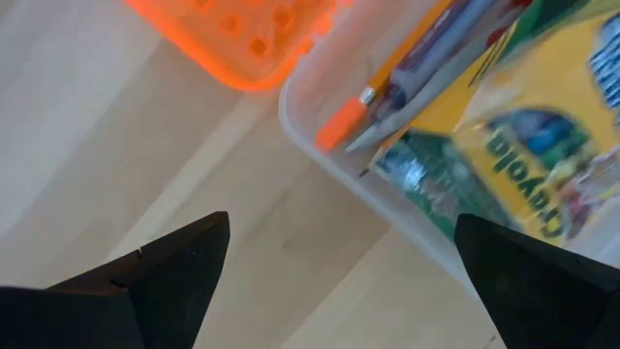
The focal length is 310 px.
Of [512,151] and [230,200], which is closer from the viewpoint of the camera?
[512,151]

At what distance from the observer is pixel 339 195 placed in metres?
0.15

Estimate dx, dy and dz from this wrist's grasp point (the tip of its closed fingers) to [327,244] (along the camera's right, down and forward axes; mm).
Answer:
(-3, 13, 41)

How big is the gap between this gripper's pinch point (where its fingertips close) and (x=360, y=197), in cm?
4.1

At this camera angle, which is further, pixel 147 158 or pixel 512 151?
pixel 147 158

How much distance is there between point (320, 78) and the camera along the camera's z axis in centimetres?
14.7

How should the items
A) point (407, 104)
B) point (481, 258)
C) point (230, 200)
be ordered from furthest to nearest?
1. point (230, 200)
2. point (407, 104)
3. point (481, 258)

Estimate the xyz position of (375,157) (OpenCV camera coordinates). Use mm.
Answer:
(26, -8, 129)

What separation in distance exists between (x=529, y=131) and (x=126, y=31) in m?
0.18

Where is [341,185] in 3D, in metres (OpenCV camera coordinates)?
(0.014, 0.004, 0.149)

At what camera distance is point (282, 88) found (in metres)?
0.14

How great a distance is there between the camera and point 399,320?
0.15m

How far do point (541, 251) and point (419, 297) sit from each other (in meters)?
0.08

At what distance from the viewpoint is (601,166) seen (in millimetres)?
106

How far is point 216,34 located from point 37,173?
0.11 metres

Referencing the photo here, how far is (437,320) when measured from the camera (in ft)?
0.49

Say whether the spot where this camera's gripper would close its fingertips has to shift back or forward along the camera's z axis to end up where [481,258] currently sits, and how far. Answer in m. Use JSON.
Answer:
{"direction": "back", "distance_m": 0.018}

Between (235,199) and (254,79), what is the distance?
57 millimetres

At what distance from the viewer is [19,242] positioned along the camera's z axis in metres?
0.16

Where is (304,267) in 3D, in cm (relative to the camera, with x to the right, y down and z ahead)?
(-0.4, 4.3, 15.1)

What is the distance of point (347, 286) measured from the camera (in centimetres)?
15.1

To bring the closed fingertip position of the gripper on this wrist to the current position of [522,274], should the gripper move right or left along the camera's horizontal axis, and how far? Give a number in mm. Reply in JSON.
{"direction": "right", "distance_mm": 42}

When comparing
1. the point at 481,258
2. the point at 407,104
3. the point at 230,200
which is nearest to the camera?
the point at 481,258

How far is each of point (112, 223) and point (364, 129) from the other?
13.1 cm

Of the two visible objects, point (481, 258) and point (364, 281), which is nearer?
point (481, 258)

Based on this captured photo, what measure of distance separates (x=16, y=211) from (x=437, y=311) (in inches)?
8.42

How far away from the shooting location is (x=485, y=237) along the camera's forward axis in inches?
3.57
